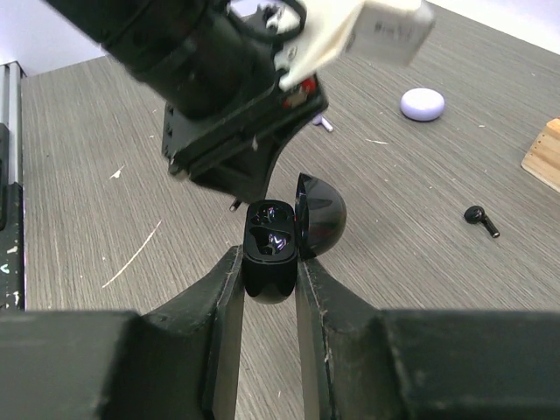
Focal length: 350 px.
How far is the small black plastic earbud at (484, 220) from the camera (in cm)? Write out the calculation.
Real size ~ 2.7 cm
Opposite edges: (467, 210), (495, 227)
Apparent size = sqrt((495 - 467)**2 + (227 - 210)**2) = 33 px
Distance = focal length * real size / apparent size = 350 * 2.7 / 33 = 28.6 cm
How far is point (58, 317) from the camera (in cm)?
3.4
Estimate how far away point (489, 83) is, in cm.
44.2
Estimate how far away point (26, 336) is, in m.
0.032
